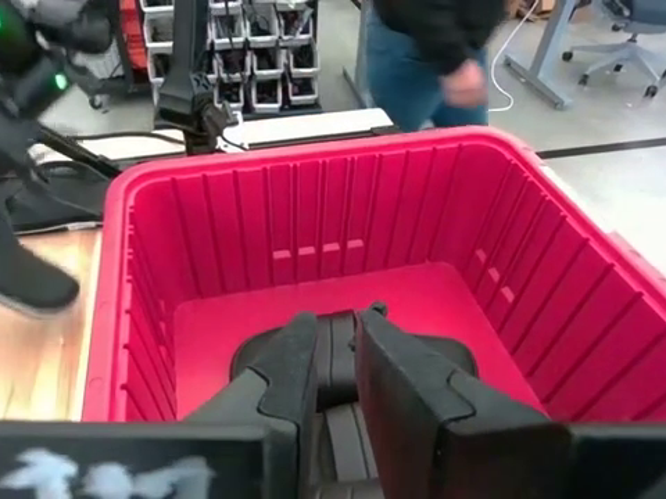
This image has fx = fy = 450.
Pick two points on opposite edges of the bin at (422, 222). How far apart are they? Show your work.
True size ≈ 44.7 cm
Edges: (100, 274), (658, 274)
Size in the image = 658 − 100 = 558 px
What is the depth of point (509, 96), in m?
3.075
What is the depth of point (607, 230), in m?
0.394
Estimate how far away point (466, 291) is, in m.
0.604
